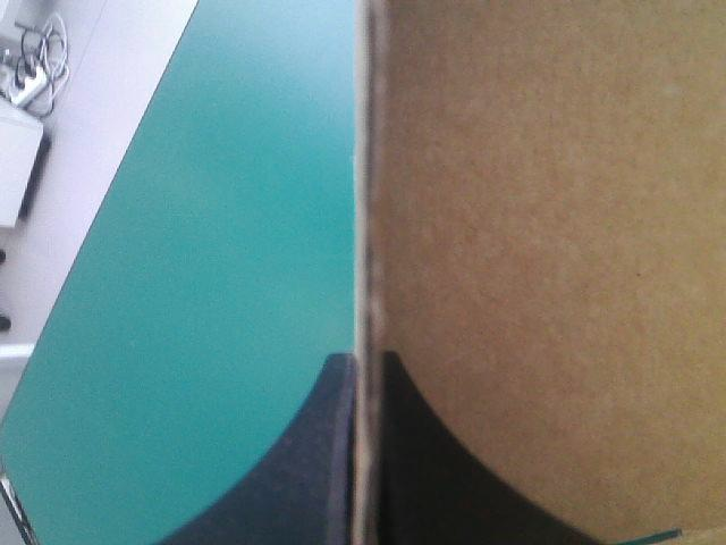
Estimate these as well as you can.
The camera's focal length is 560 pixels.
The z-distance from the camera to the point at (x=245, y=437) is 369 millimeters.
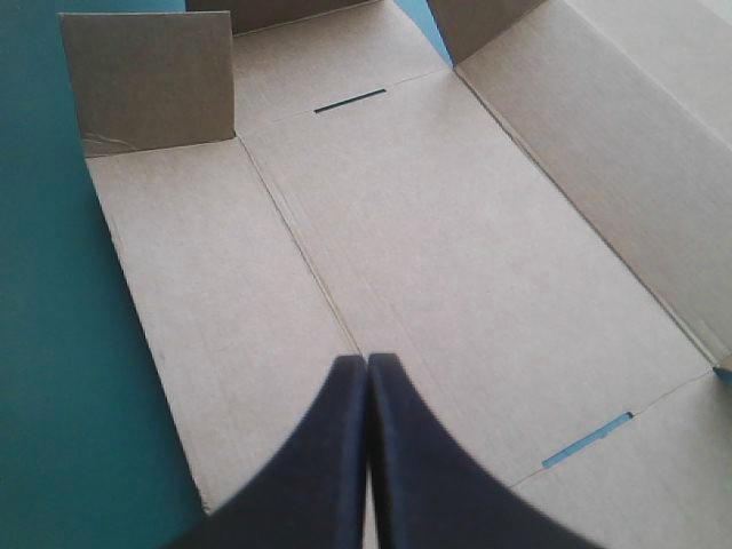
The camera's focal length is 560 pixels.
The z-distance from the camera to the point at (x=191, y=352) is 293 millimeters.
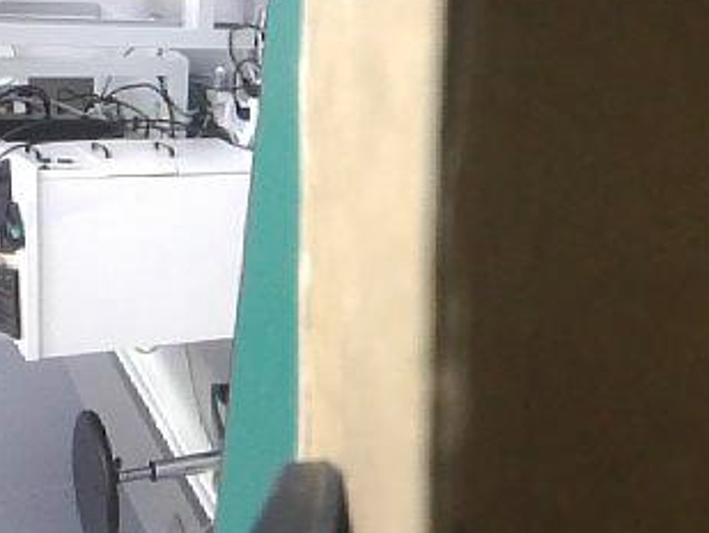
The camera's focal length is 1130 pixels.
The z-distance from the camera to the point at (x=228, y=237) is 2968 millimeters.
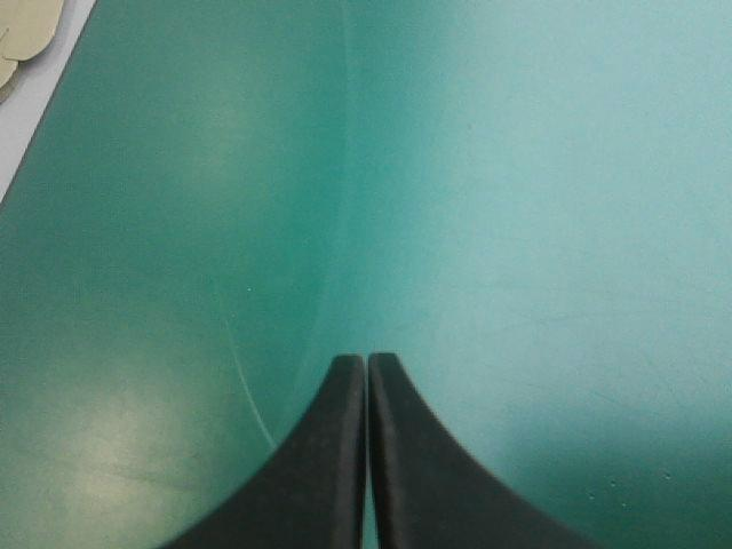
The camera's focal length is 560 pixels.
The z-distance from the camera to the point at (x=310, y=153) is 337 millimeters.
